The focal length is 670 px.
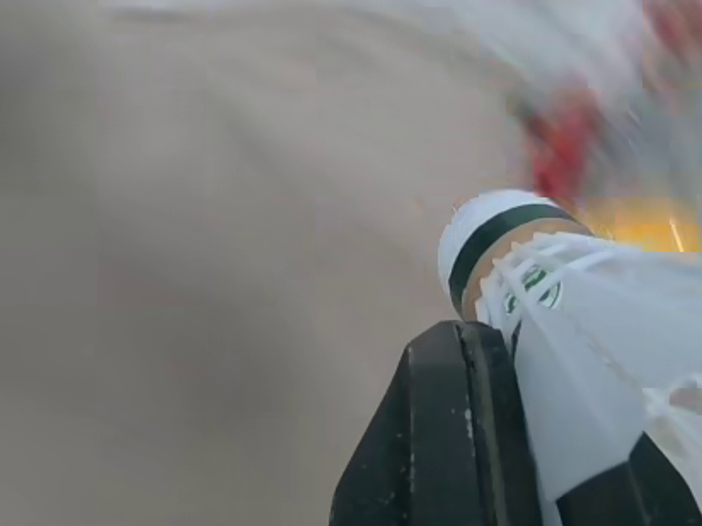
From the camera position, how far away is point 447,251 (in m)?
0.114

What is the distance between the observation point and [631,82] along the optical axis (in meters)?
0.300

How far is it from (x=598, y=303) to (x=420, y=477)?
0.115 feet

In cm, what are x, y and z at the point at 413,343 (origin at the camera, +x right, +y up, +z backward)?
(0.8, -1.0, -8.0)

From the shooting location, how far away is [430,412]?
2.61 inches

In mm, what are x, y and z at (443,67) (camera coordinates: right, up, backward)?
(59, 123, -418)

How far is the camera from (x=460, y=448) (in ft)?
0.204

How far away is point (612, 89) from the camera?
307 millimetres

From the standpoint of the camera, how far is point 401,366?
7.6cm

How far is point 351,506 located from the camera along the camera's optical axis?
62 mm

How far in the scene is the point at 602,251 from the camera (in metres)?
0.091

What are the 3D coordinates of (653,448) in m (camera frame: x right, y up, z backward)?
(0.029, -0.018, -0.062)

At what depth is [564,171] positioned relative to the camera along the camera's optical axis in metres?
0.334
